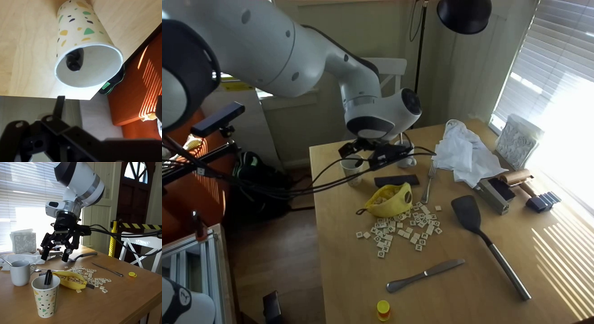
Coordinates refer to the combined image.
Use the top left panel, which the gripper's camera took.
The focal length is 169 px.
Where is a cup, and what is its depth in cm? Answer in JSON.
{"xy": [81, 30], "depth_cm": 19.5}
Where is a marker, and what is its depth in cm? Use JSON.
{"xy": [73, 61], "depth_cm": 17.1}
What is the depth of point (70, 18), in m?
0.217
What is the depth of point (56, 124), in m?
0.107
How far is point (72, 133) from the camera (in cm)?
9.2
